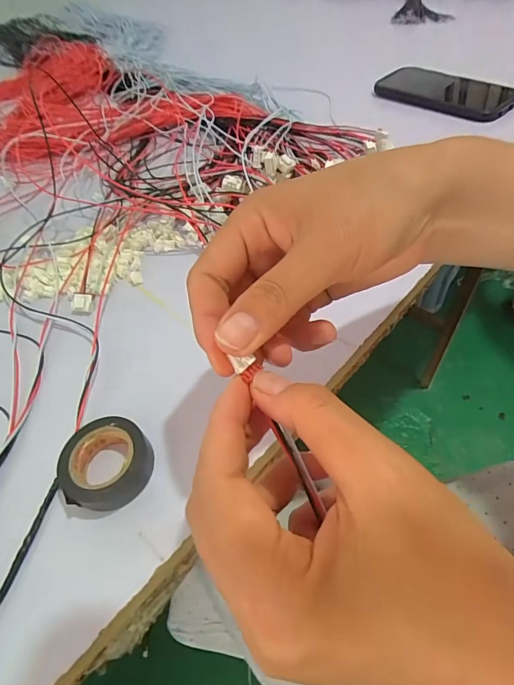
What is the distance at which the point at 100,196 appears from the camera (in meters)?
0.434

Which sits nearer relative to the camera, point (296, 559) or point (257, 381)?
point (296, 559)

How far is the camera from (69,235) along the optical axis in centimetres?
40.4

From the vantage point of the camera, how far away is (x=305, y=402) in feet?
0.457

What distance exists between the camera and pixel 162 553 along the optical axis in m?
0.205

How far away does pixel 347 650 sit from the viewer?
0.353 ft

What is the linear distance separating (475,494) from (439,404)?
2.450ft

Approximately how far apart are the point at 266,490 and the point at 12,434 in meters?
0.188

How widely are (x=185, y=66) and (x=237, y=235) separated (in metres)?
1.596

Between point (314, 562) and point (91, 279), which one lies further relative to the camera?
point (91, 279)

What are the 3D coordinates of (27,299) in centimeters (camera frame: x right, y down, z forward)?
(-19.8, -3.7, 33.9)

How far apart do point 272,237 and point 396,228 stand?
5.3 centimetres

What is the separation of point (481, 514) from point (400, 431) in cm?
71.9

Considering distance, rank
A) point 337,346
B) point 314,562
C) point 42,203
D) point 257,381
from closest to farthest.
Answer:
point 314,562
point 257,381
point 337,346
point 42,203

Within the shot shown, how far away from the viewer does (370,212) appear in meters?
0.160

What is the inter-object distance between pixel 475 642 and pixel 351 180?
16.7 cm

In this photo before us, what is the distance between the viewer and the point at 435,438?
40.58 inches

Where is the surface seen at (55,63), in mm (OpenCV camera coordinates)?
(-350, -486, 681)

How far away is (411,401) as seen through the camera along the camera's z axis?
1093 mm

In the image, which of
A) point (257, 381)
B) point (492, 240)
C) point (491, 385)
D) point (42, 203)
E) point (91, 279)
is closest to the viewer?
point (257, 381)

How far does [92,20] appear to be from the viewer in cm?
90.6

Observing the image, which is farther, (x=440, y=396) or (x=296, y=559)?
(x=440, y=396)

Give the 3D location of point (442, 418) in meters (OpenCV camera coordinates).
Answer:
(0.498, 0.204, 1.053)
